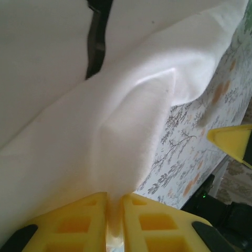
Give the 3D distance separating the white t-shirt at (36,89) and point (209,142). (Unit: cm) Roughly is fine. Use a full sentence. A straight line from the white t-shirt at (36,89) to point (209,142) would be 39 centimeters long.
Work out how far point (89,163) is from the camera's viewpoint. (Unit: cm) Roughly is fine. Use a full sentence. The camera sees point (89,163) at a depth of 12 centimeters.
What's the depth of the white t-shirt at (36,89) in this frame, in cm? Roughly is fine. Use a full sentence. From the viewpoint of this photo, the white t-shirt at (36,89) is 10 centimeters away.
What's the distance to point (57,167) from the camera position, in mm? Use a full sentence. In camera coordinates, point (57,167) has a depth of 104 millimeters.
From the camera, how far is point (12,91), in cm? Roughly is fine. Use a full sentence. From the lens, point (12,91) is about 9 centimeters away.
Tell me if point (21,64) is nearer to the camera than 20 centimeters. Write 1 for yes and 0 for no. 1
